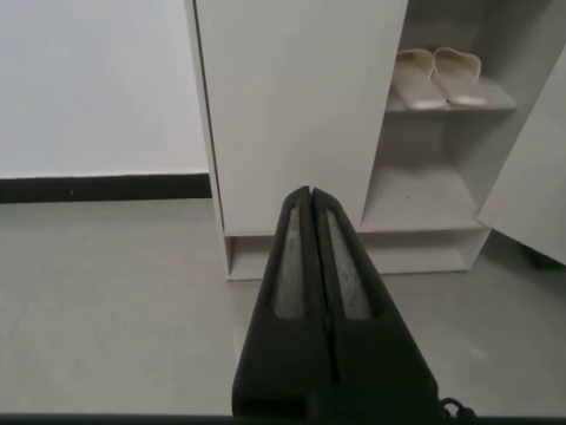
| the surface at (224,198) or the surface at (204,240) farther away | the surface at (204,240) |
| farther object (the surface at (193,262) | the surface at (94,374)) | the surface at (193,262) |
| further back: the surface at (269,113) or the surface at (186,69) | the surface at (186,69) |
| the surface at (119,296) depth (from camera) | 86.0 cm |
